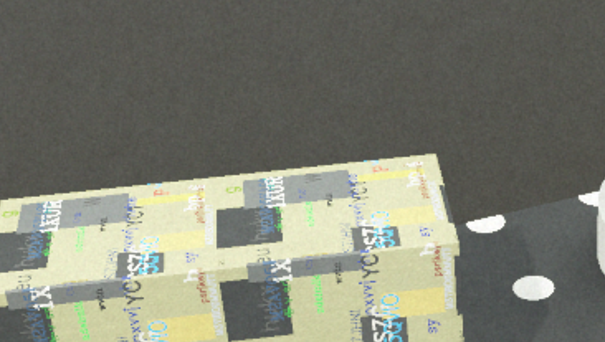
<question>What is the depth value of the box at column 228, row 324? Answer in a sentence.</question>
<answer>Measured from the camera, the box at column 228, row 324 is 53.2 centimetres away.</answer>
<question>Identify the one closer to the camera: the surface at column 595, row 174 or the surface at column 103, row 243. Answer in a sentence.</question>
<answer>Of the surface at column 103, row 243 and the surface at column 595, row 174, the one nearer the lens is the surface at column 103, row 243.</answer>
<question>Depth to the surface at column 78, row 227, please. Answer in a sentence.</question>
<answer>The surface at column 78, row 227 has a depth from the camera of 55.1 centimetres.</answer>
